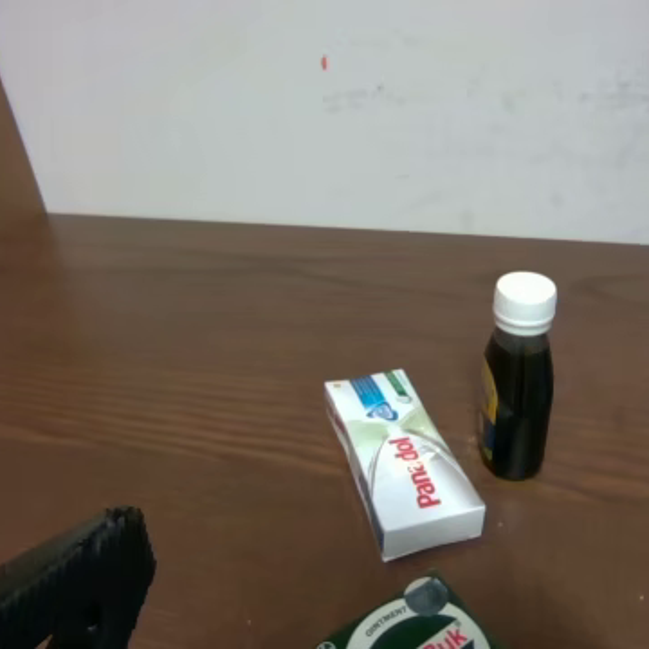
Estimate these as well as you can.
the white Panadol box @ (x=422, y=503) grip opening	4.9 cm
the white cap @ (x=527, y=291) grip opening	2.8 cm
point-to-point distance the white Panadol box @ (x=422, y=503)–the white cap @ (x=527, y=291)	11.1 cm
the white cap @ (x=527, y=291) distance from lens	27.6 cm
